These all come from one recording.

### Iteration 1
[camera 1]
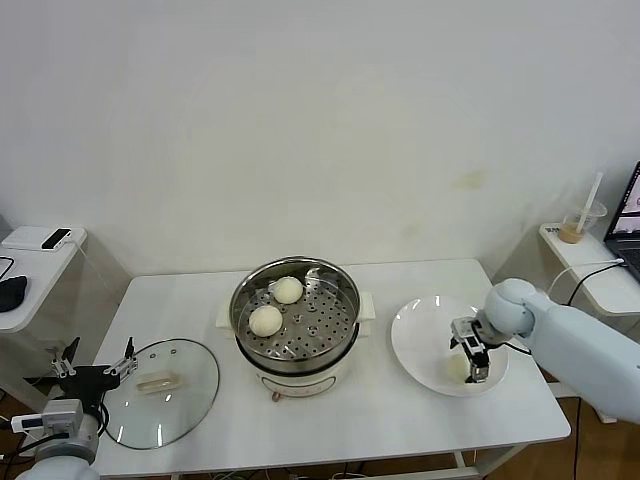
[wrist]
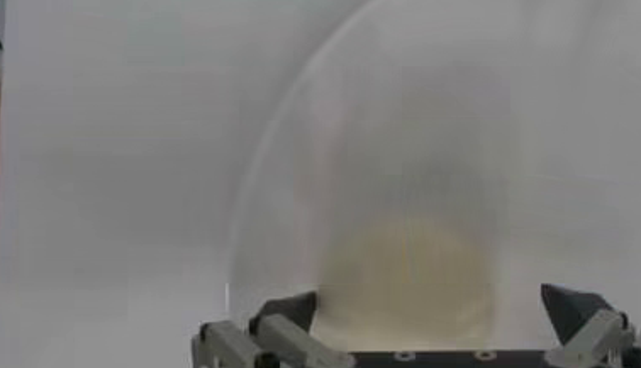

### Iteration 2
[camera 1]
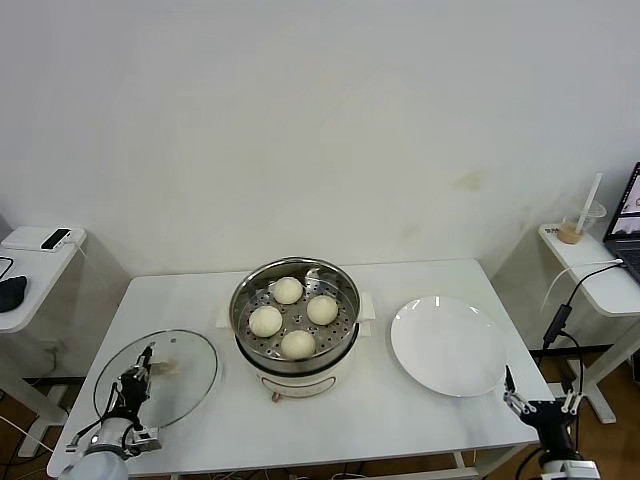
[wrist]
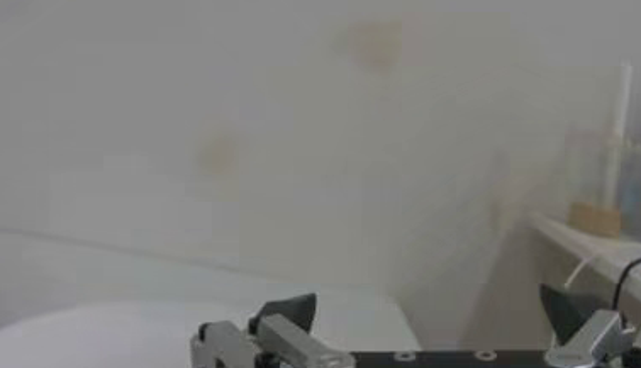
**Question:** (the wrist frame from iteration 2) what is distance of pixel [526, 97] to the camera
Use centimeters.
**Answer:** 74.5 centimeters

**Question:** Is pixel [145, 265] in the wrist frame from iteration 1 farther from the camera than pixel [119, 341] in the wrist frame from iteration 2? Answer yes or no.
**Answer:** no

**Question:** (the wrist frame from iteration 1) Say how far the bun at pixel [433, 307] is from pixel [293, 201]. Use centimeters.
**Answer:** 8.2 centimeters

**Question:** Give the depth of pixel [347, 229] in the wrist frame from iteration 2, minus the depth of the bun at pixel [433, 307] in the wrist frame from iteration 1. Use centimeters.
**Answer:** 49.9 centimeters

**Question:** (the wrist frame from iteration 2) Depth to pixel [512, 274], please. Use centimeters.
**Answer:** 79.3 centimeters

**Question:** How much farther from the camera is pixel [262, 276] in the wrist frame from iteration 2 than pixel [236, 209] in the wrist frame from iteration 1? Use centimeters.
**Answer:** 49.2 centimeters

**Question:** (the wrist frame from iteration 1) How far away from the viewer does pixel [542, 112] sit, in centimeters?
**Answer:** 24.6 centimeters

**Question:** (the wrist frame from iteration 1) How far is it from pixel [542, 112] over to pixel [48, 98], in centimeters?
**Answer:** 21.5 centimeters

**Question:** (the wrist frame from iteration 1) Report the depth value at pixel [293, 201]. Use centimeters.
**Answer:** 24.2 centimeters

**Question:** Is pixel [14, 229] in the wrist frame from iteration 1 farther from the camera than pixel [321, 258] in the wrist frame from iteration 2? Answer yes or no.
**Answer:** no

